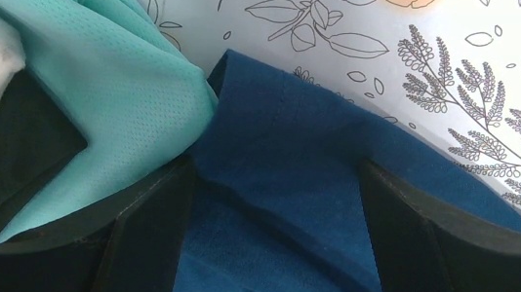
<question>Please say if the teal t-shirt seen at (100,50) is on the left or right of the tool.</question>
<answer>left</answer>
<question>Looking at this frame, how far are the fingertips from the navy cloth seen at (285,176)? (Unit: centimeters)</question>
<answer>0.6</answer>
